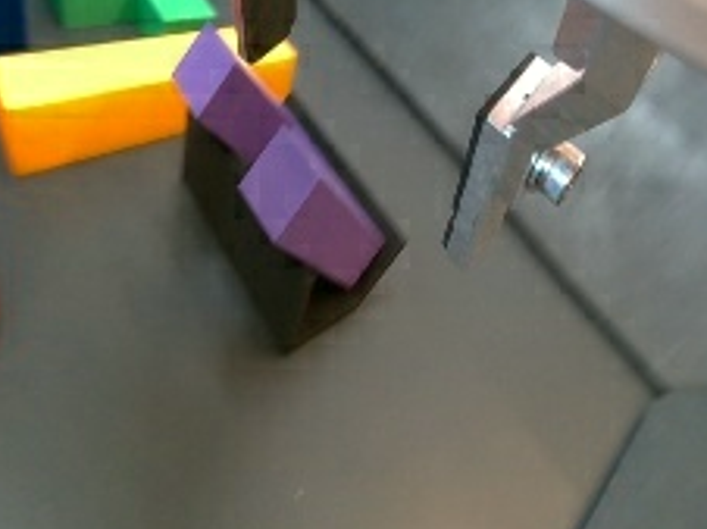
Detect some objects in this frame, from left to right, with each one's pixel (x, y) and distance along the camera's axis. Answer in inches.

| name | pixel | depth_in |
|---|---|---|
| purple block | [220, 92] | 9.8 |
| purple block | [295, 195] | 8.5 |
| black block | [295, 305] | 10.0 |

